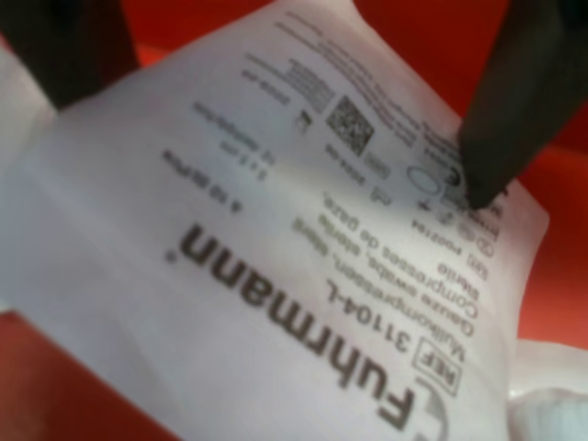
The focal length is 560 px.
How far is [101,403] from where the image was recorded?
0.103 metres

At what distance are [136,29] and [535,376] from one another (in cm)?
12.7

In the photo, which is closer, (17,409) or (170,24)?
(17,409)

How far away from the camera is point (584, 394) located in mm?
102

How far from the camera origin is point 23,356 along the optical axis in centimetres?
10.8

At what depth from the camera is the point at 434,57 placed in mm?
126

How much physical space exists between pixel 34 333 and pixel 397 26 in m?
0.098

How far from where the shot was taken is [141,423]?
101mm

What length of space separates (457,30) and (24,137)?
9.5cm

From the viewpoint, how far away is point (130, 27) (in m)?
0.153

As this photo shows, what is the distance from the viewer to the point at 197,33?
0.146m

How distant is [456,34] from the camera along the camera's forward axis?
119 millimetres

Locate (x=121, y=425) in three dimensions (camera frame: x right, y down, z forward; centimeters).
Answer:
(-3.1, 3.8, 10.1)

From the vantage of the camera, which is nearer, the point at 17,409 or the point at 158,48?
the point at 17,409

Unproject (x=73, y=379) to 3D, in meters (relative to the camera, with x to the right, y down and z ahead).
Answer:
(-0.041, 0.031, 0.105)

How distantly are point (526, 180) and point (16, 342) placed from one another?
0.370 ft

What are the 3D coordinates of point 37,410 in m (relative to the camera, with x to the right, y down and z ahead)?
(-0.047, 0.035, 0.102)

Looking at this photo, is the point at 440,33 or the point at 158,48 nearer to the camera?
the point at 440,33

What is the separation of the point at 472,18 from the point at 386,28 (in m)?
0.018

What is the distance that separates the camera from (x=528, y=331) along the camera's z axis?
4.31 inches
